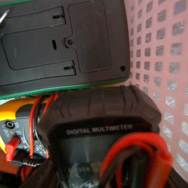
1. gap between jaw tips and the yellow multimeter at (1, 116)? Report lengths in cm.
Straight-line range from the fingertips to the yellow multimeter at (1, 116): 10 centimeters.
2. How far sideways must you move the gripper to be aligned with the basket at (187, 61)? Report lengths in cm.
Measured sideways from the fingers, the position of the basket at (187, 61) is 4 centimeters right.
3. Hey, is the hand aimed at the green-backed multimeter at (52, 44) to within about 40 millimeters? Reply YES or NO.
NO.
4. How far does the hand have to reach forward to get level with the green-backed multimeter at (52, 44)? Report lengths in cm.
The approach depth from the fingertips to the green-backed multimeter at (52, 44) is about 4 centimeters.
